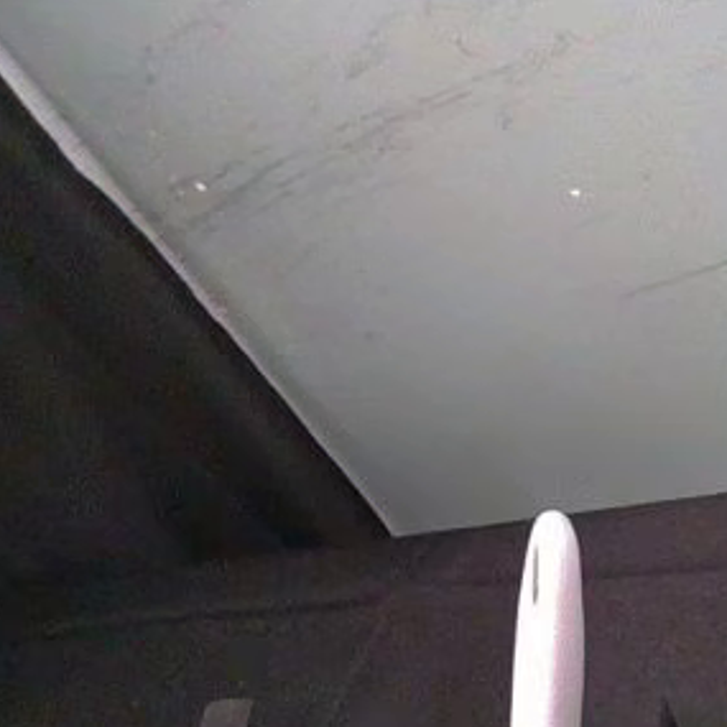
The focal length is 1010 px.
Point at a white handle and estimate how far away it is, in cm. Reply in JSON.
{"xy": [547, 705], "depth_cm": 15.9}
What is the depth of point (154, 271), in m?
0.955
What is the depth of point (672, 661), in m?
0.366
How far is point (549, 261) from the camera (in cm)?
78.9
